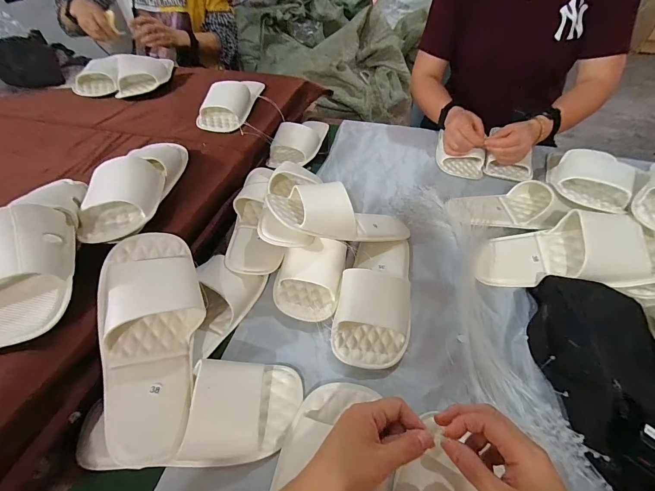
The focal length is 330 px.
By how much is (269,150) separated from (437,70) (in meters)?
0.524

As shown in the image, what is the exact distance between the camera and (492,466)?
0.301 meters

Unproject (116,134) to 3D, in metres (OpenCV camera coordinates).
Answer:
(-0.409, -0.215, 0.632)

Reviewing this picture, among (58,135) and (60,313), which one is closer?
(60,313)

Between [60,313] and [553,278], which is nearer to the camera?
[60,313]

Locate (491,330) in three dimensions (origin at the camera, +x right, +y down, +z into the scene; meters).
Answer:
(0.227, 0.118, 0.450)

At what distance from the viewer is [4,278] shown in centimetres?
33.7

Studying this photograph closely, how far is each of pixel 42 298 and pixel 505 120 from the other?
103.3 cm

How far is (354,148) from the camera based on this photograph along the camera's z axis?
2.625 feet

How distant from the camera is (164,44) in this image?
961mm

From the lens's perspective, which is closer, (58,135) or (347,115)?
(58,135)

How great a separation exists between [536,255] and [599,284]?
0.086m

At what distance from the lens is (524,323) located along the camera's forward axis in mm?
460

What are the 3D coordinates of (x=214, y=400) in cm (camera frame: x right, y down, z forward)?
(-12.2, 16.7, 35.1)

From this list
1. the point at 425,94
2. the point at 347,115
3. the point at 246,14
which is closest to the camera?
the point at 425,94

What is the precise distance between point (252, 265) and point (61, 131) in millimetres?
637

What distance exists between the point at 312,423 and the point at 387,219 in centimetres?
35.4

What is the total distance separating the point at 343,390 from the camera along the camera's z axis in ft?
1.279

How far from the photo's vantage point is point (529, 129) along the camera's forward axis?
0.667 metres

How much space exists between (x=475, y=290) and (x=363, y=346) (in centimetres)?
19.8

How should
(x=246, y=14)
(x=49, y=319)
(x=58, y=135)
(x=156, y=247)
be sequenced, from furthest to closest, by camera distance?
(x=246, y=14) → (x=58, y=135) → (x=156, y=247) → (x=49, y=319)

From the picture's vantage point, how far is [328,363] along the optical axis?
428mm

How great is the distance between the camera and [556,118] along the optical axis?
27.71 inches
